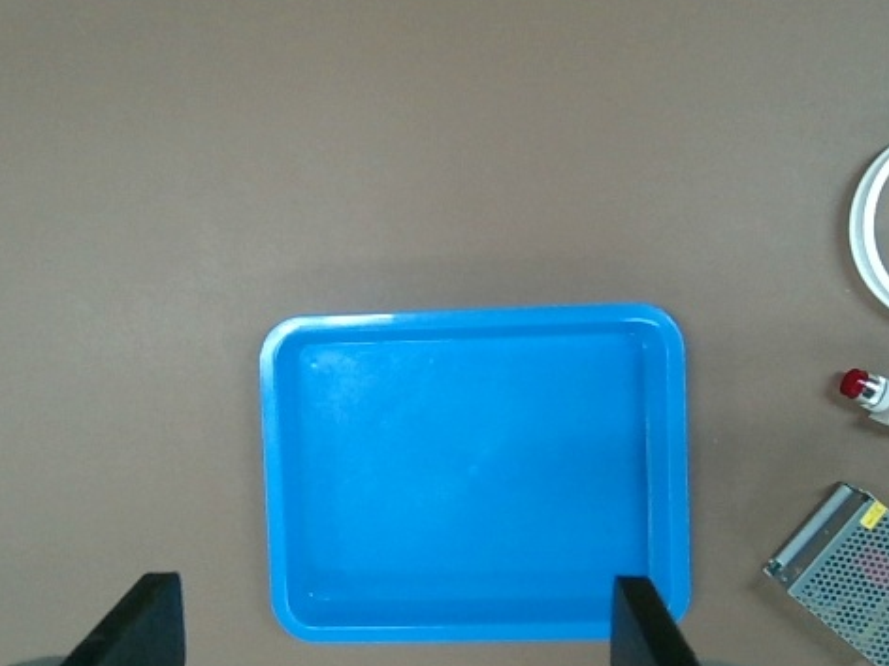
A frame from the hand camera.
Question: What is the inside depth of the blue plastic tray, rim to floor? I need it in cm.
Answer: around 3.0 cm

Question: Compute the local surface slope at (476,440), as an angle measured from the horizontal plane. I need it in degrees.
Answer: around 0 degrees

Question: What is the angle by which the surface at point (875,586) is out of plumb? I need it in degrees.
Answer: around 89 degrees

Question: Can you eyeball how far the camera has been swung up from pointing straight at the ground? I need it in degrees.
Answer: around 3 degrees

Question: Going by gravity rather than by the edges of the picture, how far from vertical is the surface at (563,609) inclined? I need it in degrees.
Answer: around 29 degrees

